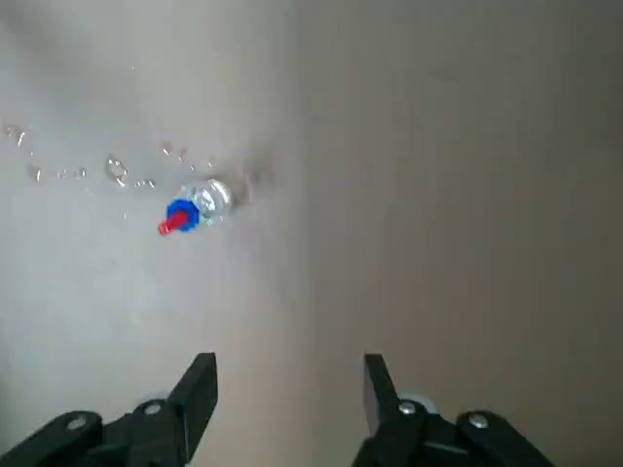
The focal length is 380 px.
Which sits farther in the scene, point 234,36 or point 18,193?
point 18,193

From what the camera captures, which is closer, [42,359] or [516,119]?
[516,119]

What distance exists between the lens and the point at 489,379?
1.800ft

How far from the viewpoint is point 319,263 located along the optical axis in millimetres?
523

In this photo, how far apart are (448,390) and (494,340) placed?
10.4 cm

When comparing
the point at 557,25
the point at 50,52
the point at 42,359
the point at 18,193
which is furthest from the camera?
the point at 42,359

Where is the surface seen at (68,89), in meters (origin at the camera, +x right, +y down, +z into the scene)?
(-0.319, -0.191, 0.489)

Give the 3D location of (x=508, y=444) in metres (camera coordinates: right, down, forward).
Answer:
(0.046, 0.049, 0.088)

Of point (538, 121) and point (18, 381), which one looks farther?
point (18, 381)

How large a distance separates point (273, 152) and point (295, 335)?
265 millimetres

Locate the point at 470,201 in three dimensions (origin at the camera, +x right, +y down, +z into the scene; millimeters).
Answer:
(204, -43, 485)

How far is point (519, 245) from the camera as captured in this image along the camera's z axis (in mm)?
495

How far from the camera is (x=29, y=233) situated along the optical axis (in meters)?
0.547

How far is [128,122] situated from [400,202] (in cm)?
37.4

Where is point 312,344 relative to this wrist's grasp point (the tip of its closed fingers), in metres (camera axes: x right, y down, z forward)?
(0.009, 0.108, 0.401)

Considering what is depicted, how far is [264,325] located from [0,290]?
0.412 meters

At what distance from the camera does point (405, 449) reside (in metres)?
0.081

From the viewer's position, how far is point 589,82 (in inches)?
17.29

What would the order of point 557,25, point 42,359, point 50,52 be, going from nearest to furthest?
point 557,25
point 50,52
point 42,359

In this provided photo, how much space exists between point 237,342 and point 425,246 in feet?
1.015

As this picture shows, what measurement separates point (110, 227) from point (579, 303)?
2.166ft

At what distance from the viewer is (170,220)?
1.287 ft

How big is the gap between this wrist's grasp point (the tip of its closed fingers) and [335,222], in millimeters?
360

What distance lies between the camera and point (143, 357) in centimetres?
58.6

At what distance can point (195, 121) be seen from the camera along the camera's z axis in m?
0.486

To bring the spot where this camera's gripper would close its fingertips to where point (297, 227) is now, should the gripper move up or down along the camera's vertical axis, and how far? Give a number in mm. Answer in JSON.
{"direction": "up", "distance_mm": 65}

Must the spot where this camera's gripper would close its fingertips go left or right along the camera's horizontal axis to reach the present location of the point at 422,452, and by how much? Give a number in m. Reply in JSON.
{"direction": "right", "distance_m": 0.035}
